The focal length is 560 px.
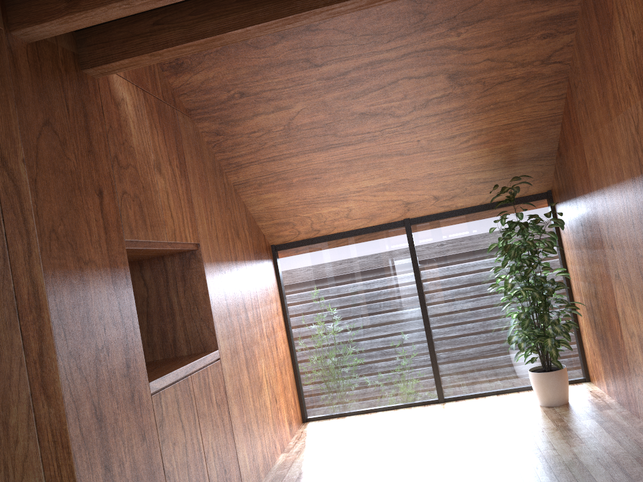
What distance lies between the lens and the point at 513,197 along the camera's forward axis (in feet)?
13.0

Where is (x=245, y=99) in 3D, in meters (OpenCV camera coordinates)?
(-0.53, -0.90, 3.48)

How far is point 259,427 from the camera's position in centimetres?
371

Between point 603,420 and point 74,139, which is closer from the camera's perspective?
point 74,139

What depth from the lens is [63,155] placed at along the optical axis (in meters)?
2.15

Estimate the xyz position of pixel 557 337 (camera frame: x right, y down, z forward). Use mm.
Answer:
(1840, 759, 4506)

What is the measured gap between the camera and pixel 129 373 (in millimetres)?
2308

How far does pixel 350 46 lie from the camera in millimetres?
3205

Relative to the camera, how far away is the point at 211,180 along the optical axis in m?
3.71

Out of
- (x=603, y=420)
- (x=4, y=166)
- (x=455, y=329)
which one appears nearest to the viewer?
(x=4, y=166)

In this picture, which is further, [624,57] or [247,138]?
[247,138]

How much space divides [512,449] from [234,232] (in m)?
2.30

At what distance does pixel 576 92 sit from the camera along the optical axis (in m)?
3.42

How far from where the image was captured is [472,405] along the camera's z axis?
438 cm

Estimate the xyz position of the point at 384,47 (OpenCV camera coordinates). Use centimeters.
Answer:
(31, -114, 323)

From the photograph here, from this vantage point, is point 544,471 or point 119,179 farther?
point 544,471

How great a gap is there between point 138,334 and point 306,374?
102 inches

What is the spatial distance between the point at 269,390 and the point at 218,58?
7.59 ft

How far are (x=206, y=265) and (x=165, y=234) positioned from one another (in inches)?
20.2

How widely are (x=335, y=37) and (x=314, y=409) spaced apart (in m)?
3.10

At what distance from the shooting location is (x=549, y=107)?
3.73 meters

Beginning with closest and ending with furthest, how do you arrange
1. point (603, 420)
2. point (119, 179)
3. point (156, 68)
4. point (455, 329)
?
point (119, 179) < point (156, 68) < point (603, 420) < point (455, 329)

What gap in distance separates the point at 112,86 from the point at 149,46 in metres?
0.40
